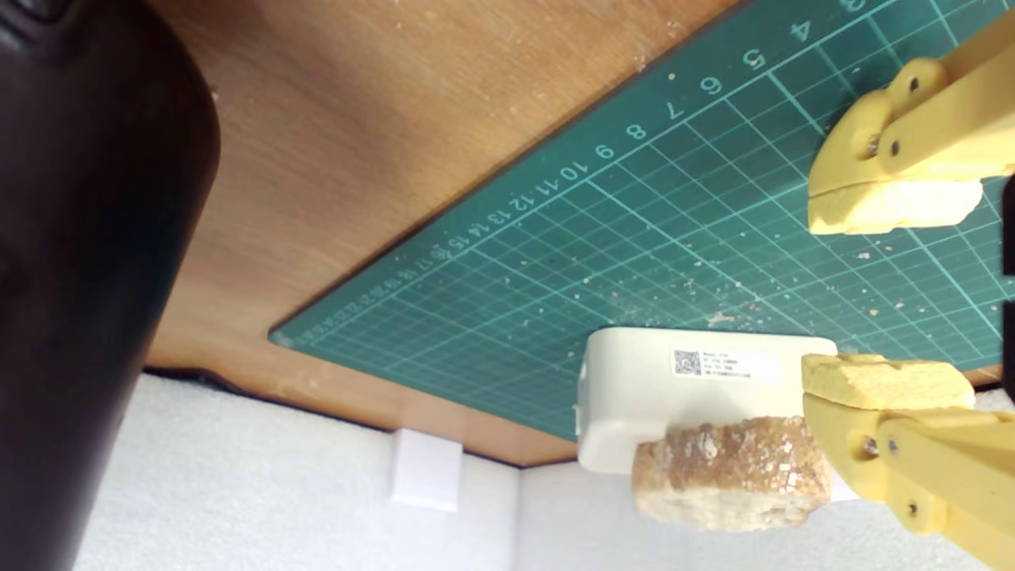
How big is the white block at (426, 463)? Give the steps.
Actual span ~ 6.6 cm
Edges: (422, 506), (429, 436)
Span in the image = sqrt((429 - 422)**2 + (506 - 436)**2) = 70 px
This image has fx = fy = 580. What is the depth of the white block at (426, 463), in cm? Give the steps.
Depth = focal length * actual span / span in the image = 580 * 6.6 / 70 = 54.7 cm
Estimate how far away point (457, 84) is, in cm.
20.1
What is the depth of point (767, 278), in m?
0.279
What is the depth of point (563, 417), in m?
0.496
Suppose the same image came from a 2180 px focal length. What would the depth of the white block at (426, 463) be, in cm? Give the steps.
Depth = focal length * actual span / span in the image = 2180 * 6.6 / 70 = 205.5 cm
